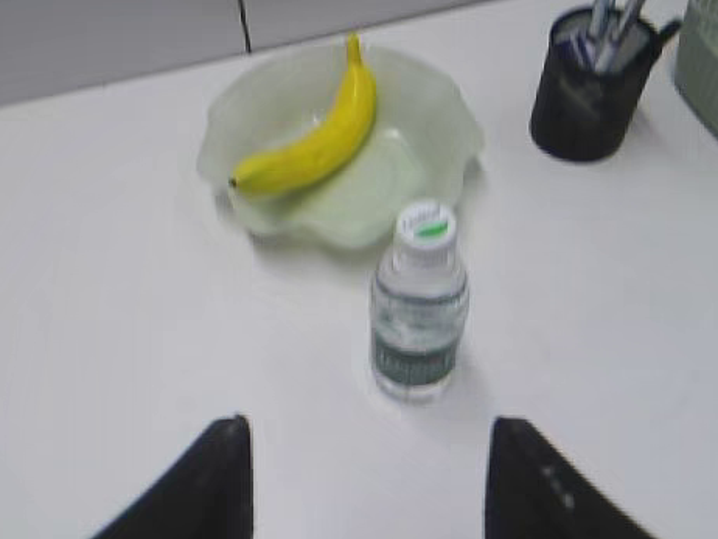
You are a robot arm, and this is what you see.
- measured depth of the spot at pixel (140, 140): 0.659 m
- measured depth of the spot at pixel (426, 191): 0.600 m
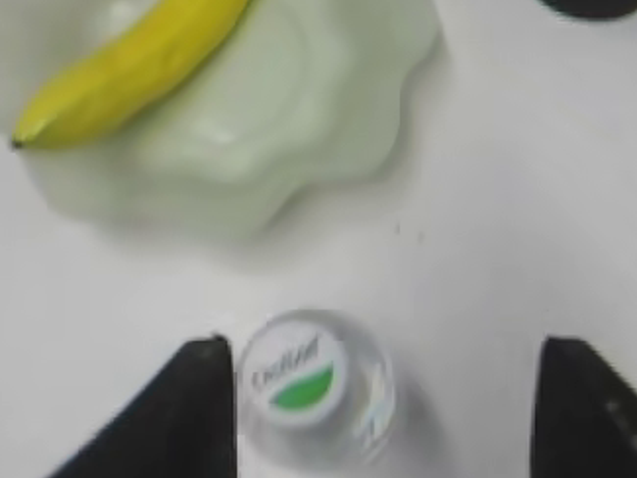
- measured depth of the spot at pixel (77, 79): 0.432 m
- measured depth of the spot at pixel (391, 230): 0.471 m
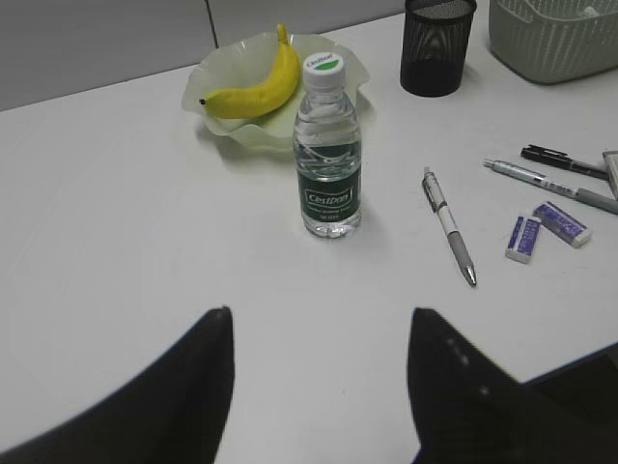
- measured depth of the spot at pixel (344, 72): 0.352 m
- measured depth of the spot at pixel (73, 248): 0.472 m
